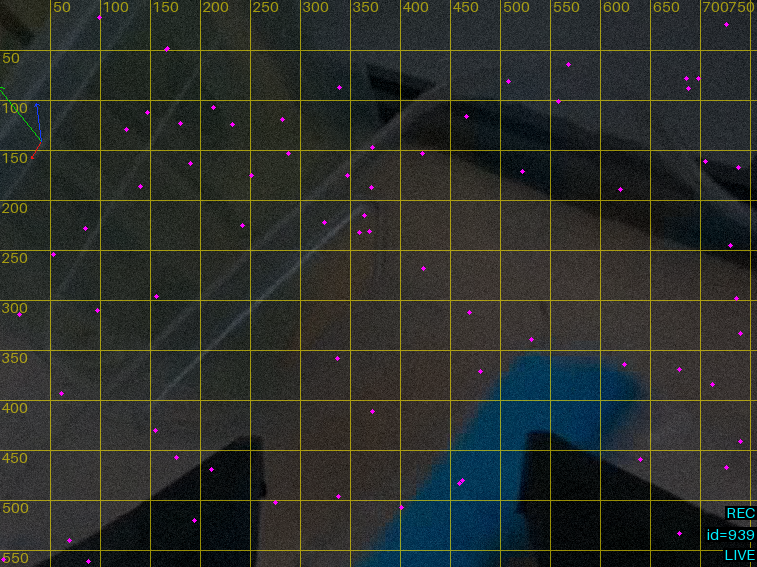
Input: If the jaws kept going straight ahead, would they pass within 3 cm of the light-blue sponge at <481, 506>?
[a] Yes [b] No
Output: [b]
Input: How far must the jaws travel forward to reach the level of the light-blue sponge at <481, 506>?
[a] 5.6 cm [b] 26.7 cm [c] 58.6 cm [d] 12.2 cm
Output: [a]
